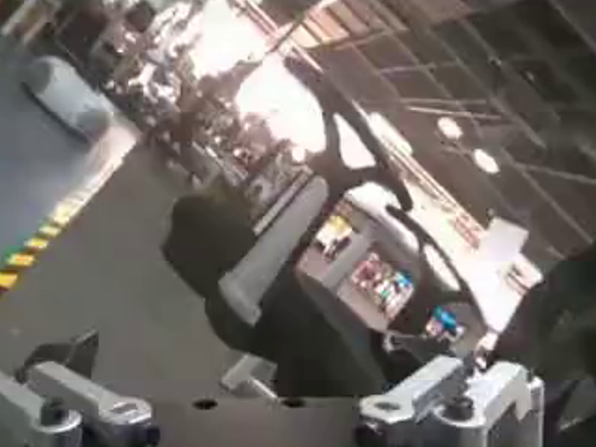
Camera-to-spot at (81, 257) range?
about 85.8 inches
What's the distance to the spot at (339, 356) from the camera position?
about 29.6 inches
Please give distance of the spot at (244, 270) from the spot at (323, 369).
about 5.9 inches
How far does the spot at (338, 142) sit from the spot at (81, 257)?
about 65.3 inches
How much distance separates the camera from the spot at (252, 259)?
about 29.3 inches
